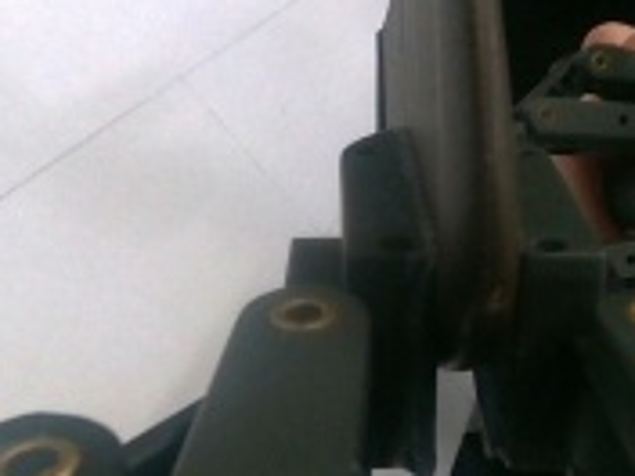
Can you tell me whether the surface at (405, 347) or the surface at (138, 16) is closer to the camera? surface at (405, 347)
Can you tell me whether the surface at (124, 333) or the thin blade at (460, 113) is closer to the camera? thin blade at (460, 113)
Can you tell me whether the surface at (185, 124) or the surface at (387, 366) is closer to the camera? surface at (387, 366)
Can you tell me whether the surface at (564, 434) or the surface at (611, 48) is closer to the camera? surface at (564, 434)
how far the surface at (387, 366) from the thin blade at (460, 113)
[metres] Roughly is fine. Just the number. 0.03
